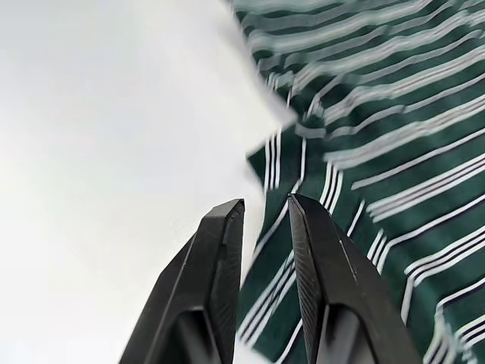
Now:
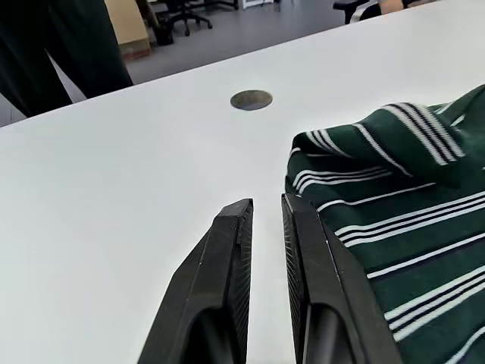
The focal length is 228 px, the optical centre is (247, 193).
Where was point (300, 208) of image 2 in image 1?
on the gripper
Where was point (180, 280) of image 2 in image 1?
on the gripper
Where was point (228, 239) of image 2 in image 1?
on the gripper
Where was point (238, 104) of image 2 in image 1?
out of view
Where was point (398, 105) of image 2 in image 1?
out of view
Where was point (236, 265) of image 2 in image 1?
on the gripper
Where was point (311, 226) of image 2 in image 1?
on the gripper
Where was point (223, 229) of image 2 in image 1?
on the gripper
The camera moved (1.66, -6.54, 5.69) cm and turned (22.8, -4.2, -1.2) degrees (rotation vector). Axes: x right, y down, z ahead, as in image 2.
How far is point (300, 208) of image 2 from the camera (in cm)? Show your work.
Match in image 1: it moves with the camera, so can't triangulate
Depth by eye ≈ 7.8 cm
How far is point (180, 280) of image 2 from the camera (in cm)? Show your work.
Match in image 1: it moves with the camera, so can't triangulate
Depth by eye ≈ 5.9 cm
